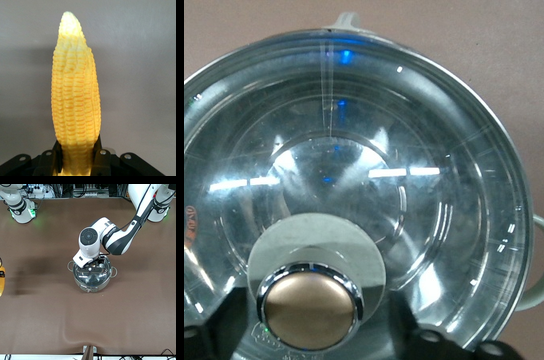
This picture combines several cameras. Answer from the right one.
How far away from the fingertips is the knob @ x=315, y=325?
=> 3.7 centimeters.
